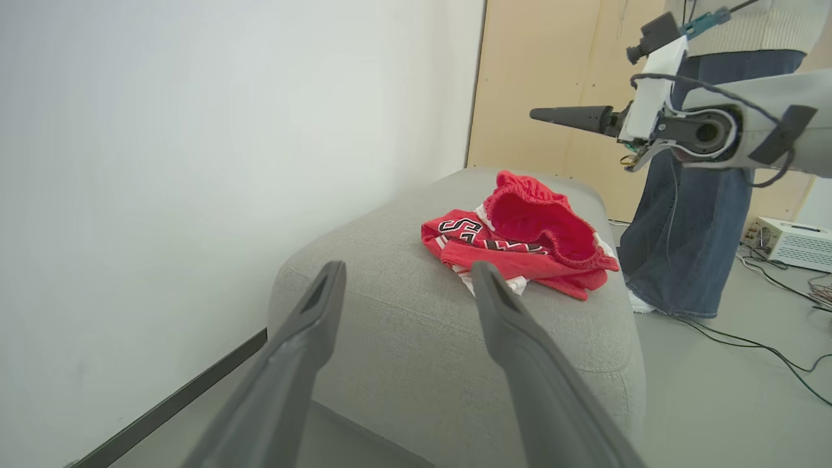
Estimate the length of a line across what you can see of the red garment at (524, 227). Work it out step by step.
Real span ≈ 14.0 cm
Edge pixels: (513, 277), (535, 178)
Span in the image = √((535 − 513)² + (277 − 178)²) = 101 px
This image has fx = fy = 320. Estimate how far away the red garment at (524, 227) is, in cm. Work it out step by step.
Depth = focal length × real span ÷ span in the image = 320 × 14.0 ÷ 101 = 44.4 cm
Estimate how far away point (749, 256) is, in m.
1.420
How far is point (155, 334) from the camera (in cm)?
54.5
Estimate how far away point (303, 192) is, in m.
0.807
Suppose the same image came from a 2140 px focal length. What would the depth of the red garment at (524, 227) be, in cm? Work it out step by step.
Depth = focal length × real span ÷ span in the image = 2140 × 14.0 ÷ 101 = 296.6 cm
